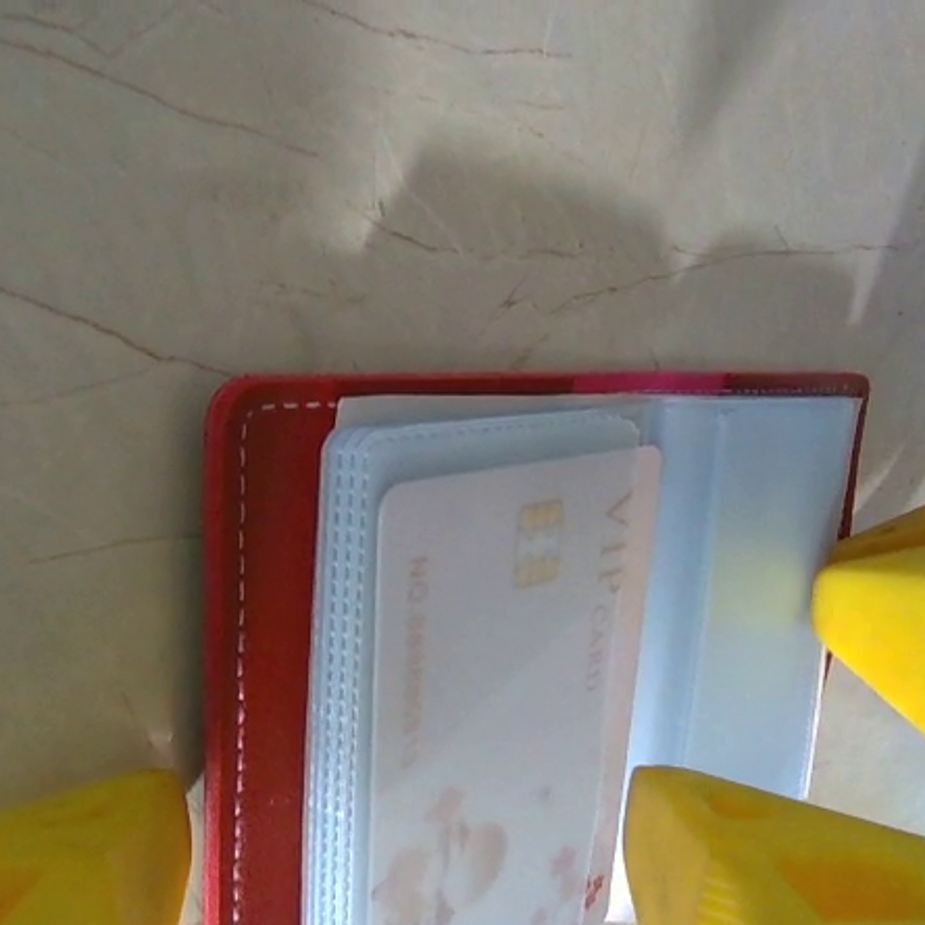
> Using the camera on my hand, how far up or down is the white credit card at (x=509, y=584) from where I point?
up 16mm
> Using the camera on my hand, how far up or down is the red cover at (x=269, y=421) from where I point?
up 42mm
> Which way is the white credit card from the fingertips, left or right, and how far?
right 14mm
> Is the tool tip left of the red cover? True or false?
false
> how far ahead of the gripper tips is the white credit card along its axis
23mm
